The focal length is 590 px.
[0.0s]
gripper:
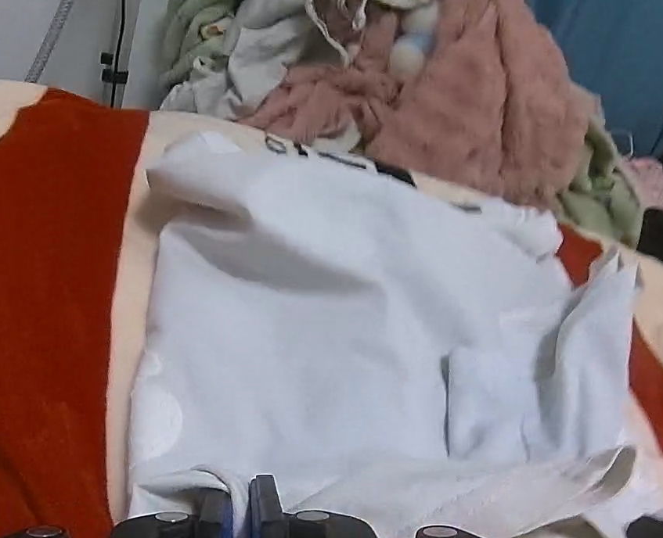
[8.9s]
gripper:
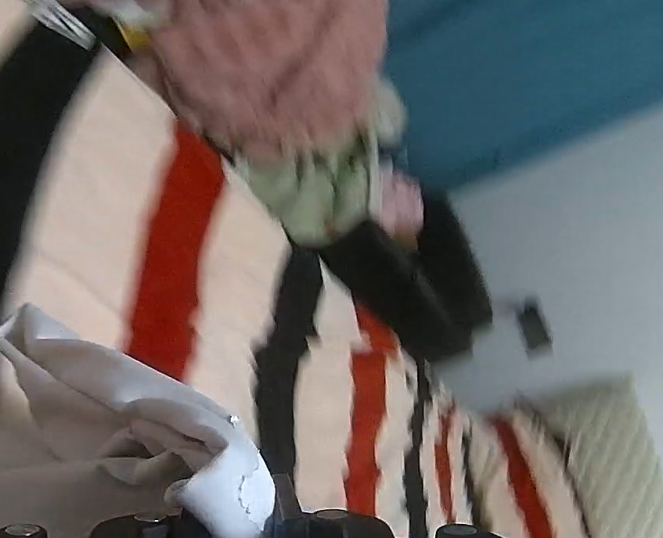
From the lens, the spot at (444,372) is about 73 inches away.
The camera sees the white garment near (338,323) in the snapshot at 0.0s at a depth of 9 inches.
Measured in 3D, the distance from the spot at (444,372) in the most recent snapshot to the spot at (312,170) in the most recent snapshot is 33 inches.
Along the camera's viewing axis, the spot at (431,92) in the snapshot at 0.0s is 36 inches out.
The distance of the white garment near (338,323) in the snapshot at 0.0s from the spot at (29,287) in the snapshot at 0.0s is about 5 inches.
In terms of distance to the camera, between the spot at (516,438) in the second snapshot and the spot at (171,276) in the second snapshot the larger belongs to the spot at (516,438) in the second snapshot.
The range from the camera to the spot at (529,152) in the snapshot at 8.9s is 83 inches.
